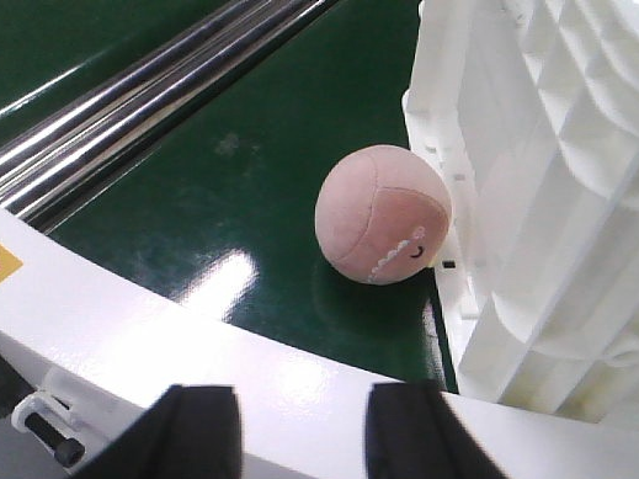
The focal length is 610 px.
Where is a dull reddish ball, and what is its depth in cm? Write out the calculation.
Location: (383, 216)
Opposite edges: (360, 283), (404, 149)
Size in pixels = sqrt((404 - 360)^2 + (283 - 149)^2) = 141 px
Actual size: about 8.1 cm
Distance from the camera = focal length * actual size / size in pixels = 610 * 8.1 / 141 = 35.0 cm
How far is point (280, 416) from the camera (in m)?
0.290
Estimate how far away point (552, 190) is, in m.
0.218
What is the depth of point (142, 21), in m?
0.568
